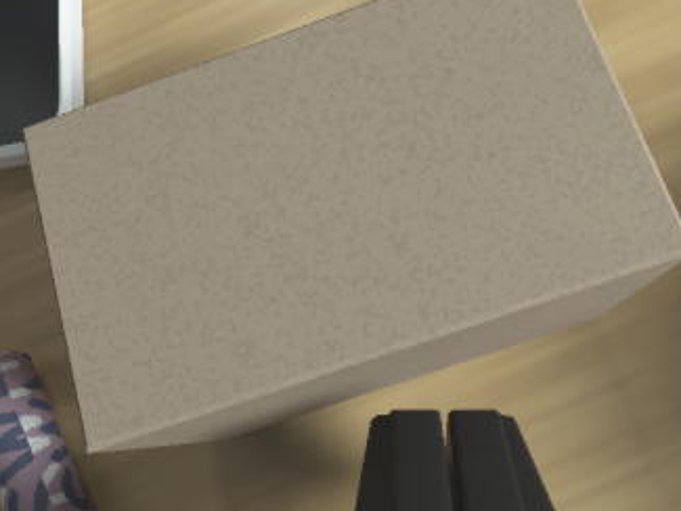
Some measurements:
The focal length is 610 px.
> the depth at the battery at (34,478)? Round it. Spell it out.
Twelve centimetres.
> Relative to the camera, is pixel (677,438) nearer than the box at (346,208)?
No.
> How far is pixel (478,49) from me, looking through this camera? Round it. Spell it out.
Eight centimetres.
> I need the actual distance from pixel (478,49) to the battery at (34,478), not the on-screen one. Round it. Spell it out.
Eleven centimetres.
